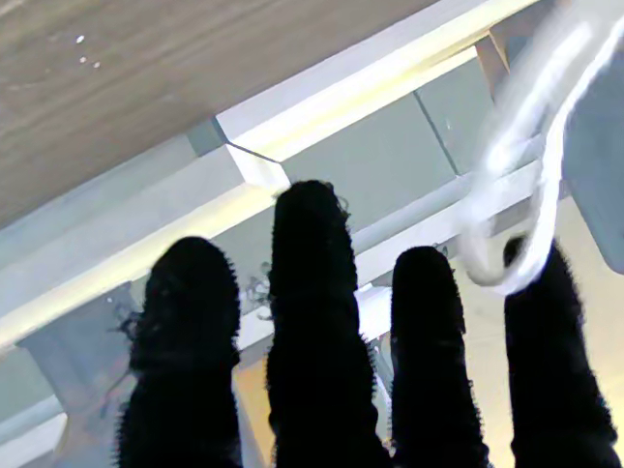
[INFO] pixel x=81, y=366/pixel x=74, y=7 closer to camera: pixel x=74, y=7
[INFO] farther from lens, pixel x=438, y=142 or pixel x=44, y=39: pixel x=438, y=142
[INFO] pixel x=40, y=5 camera depth: 195 millimetres
